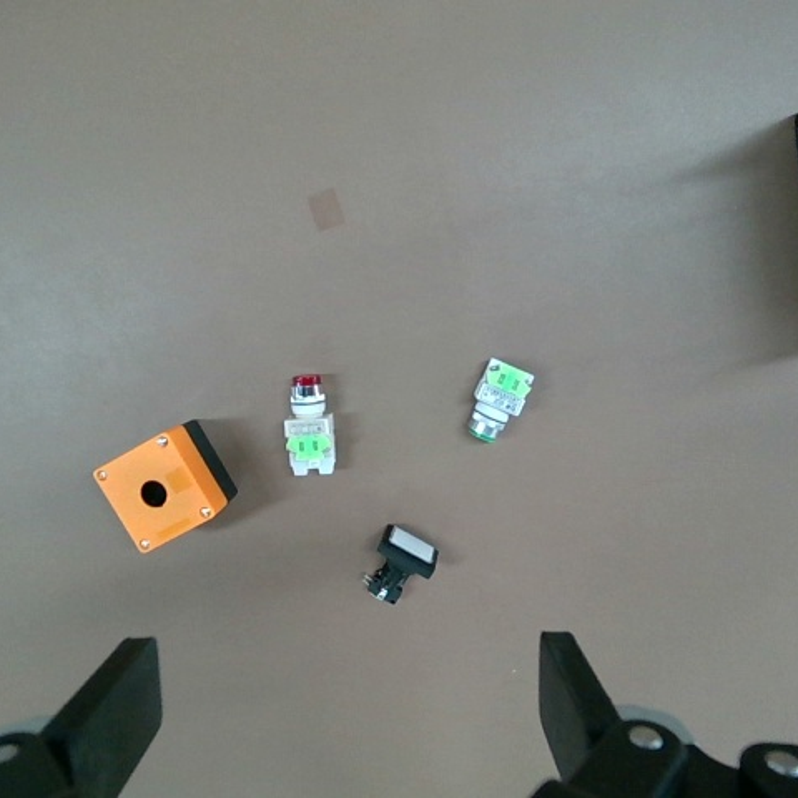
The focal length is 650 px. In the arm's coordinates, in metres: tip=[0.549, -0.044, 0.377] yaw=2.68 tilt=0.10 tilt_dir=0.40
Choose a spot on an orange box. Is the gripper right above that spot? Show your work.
Orange box: at (168, 486)
Going straight down, the gripper lands at: (412, 404)
Gap right in the picture ≈ -0.187 m
Gap up in the picture ≈ -0.052 m
Picture right, in the arm's axes = (cos(yaw), sin(yaw)) = (cos(2.68), sin(2.68)) = (-0.895, 0.445)
Picture up, in the arm's axes = (-sin(yaw), cos(yaw)) = (-0.445, -0.895)
Move = gap right · picture right + gap up · picture up = -0.187 · (-0.895, 0.445) + (-0.052) · (-0.445, -0.895) = (0.191, -0.037) m
New position = tip + move = (0.549, -0.044) + (0.191, -0.037) = (0.740, -0.081) m
Length of the move = √(0.191² + (-0.037)²) = 0.195 m
Lined up (within 0.02 m)? 0.195 ≥ 0.02, so no
